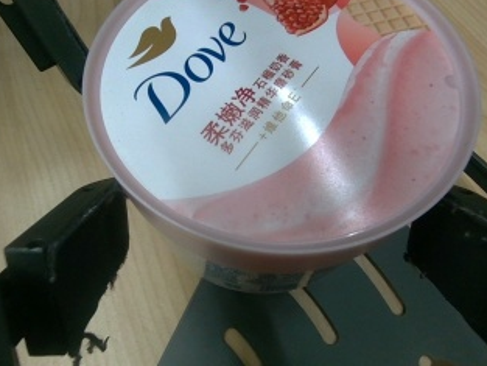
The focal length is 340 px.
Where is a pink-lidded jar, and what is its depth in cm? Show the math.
Position in the image: (282, 105)
Endpoints: (95, 141), (473, 141)
Size in the image = 473 − 95 = 378 px
Actual size ≈ 7.7 cm
Distance from the camera = focal length × actual size ÷ size in the image = 340 × 7.7 ÷ 378 = 6.9 cm
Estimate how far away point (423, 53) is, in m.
0.075
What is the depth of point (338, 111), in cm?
7.0
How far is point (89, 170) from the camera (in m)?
0.203
